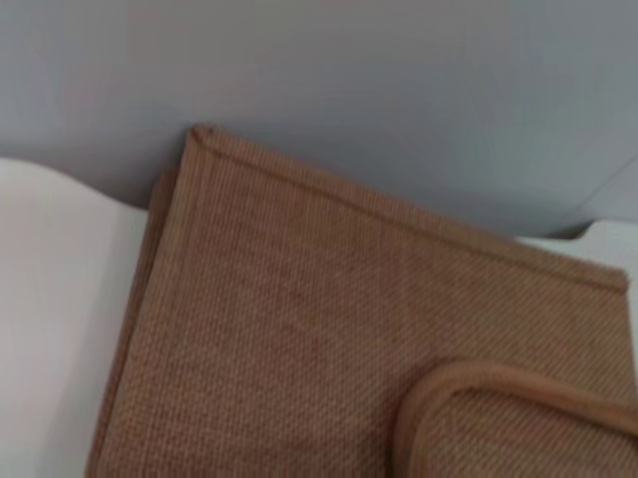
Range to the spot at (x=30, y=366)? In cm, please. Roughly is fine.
23 centimeters
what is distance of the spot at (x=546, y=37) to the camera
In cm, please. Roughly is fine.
25 centimeters
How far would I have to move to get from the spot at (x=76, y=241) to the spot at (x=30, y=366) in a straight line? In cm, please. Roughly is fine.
6 centimeters
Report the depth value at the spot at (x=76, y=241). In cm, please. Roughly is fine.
26 centimeters
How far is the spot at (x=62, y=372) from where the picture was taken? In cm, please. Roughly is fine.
23 centimeters
